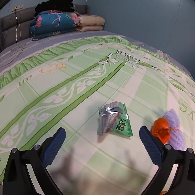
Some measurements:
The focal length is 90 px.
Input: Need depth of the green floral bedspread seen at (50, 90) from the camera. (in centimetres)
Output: 24.4 cm
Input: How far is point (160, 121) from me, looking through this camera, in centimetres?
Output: 16.9 cm
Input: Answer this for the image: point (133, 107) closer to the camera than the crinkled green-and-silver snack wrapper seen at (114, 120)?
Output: no
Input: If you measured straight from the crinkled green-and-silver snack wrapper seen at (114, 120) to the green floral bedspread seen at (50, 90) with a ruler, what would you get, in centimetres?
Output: 19.9 cm
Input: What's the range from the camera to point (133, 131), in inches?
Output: 7.3 in
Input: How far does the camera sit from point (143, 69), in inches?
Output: 15.1 in
